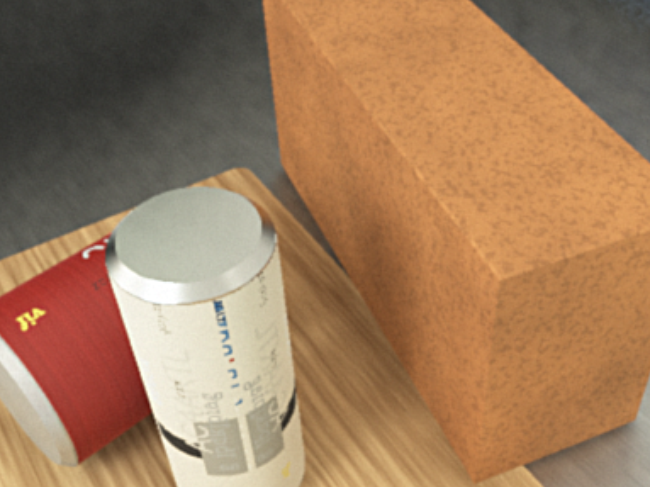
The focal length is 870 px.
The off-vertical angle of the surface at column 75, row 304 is 75 deg.
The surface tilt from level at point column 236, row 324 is 90 deg.
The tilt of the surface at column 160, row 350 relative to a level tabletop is 90 deg.
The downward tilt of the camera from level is 42 deg.
